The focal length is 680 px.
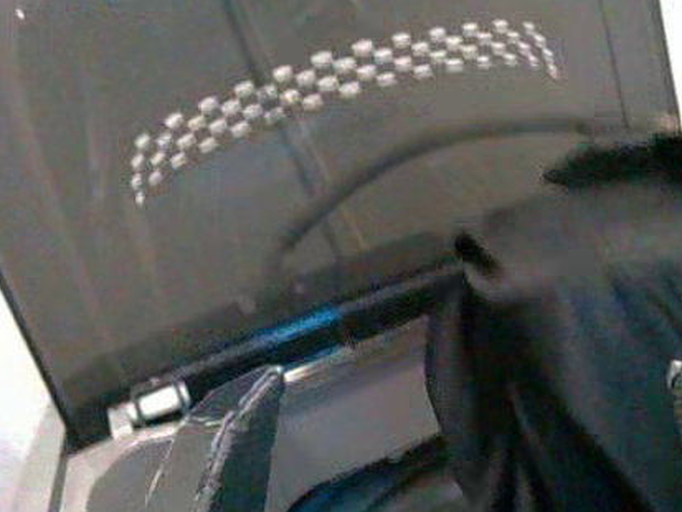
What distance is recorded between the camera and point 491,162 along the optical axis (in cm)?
44.3

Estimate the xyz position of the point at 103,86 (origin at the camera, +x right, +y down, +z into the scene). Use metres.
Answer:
(-0.128, -0.091, 0.381)

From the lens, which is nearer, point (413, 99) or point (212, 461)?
point (212, 461)

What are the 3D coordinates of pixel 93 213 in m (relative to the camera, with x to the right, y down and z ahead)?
(-0.139, -0.023, 0.393)

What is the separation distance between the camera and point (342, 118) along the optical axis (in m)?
0.417

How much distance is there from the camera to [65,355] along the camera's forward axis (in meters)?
0.402

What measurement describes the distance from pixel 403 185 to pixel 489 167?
2.35 inches

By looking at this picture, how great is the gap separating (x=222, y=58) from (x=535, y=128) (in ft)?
0.667

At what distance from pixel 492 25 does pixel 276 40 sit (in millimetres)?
136

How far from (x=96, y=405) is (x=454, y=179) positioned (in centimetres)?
26.3

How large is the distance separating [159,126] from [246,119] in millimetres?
49

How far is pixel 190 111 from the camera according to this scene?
0.395m

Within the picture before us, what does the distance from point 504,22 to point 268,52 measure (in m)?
0.150

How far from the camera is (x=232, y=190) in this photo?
0.411m

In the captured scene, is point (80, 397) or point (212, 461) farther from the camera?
point (80, 397)

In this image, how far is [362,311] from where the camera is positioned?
433mm

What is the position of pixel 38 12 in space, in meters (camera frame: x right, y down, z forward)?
(-0.154, -0.124, 0.366)

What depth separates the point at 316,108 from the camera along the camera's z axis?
0.412m

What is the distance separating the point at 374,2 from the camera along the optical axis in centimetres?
40.5

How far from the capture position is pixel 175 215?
0.405 m
